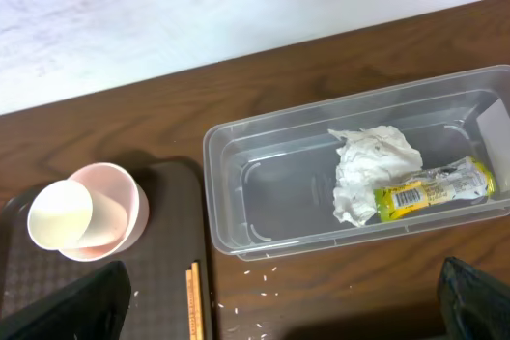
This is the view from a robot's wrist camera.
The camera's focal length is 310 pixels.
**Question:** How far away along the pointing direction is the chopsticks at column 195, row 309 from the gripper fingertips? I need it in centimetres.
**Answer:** 19.4

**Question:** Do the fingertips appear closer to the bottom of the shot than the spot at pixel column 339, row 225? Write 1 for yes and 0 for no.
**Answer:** 1

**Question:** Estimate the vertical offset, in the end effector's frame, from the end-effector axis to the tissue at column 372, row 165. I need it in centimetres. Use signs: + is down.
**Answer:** 7.3

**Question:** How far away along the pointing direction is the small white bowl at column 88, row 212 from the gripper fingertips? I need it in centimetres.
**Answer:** 21.1

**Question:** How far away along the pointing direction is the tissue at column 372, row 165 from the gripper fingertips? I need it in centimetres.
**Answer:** 26.4

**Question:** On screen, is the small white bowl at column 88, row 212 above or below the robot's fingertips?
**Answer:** above

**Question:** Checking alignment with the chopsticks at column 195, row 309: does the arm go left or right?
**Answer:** left

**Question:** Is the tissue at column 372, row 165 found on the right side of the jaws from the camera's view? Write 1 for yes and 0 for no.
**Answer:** 1

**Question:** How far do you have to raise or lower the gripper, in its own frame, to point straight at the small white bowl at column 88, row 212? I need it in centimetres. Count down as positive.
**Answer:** 10.6

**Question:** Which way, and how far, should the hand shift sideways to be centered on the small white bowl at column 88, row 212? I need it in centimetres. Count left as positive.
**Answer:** 20.3

